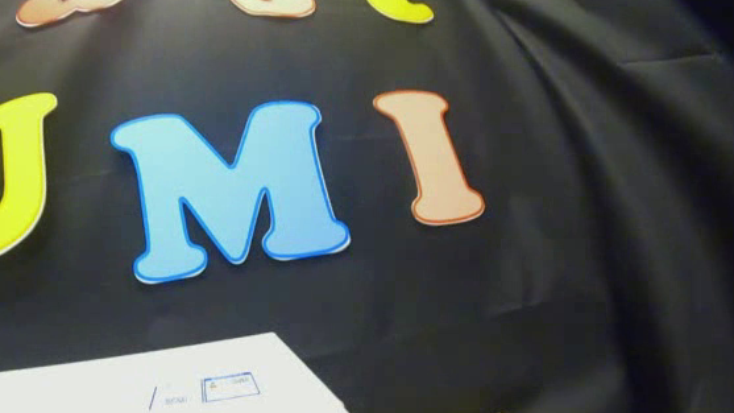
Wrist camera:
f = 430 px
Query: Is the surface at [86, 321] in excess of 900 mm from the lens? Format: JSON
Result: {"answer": false}
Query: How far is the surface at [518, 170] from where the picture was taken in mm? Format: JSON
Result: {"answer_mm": 869}
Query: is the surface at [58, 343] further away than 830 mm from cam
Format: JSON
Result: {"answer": false}
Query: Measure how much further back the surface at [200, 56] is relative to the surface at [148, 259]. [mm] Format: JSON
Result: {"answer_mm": 144}
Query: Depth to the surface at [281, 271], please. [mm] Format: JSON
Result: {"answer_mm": 627}
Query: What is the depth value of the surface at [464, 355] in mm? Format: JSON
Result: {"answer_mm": 708}
